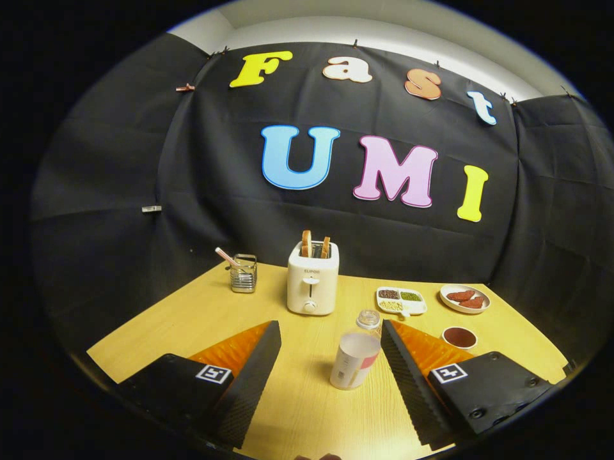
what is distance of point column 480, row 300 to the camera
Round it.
48 centimetres

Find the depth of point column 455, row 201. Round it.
76 centimetres

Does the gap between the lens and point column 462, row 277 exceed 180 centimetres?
Nope

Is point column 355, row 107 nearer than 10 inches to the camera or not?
Nope

